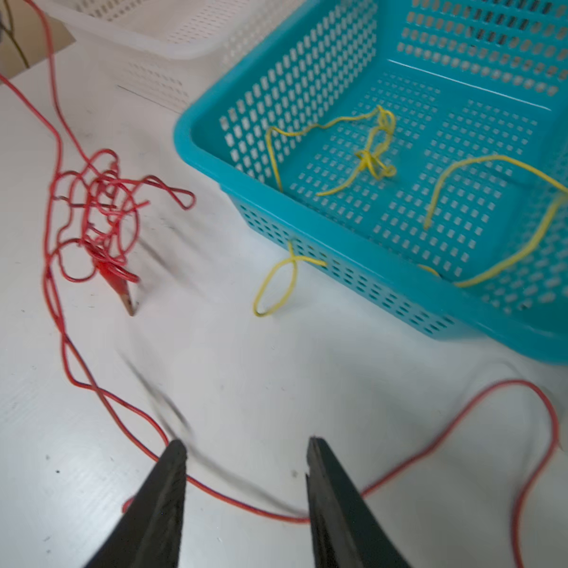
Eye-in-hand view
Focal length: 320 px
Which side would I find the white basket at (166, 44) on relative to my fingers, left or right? Left.
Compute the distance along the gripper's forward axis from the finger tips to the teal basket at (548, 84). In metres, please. 0.297 metres.
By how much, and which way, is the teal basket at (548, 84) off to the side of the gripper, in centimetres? 30.3 centimetres to the right.
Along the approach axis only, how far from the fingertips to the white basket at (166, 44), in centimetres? 26.6 centimetres.
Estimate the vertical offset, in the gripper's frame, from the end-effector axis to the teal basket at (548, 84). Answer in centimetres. 10.5 centimetres up.
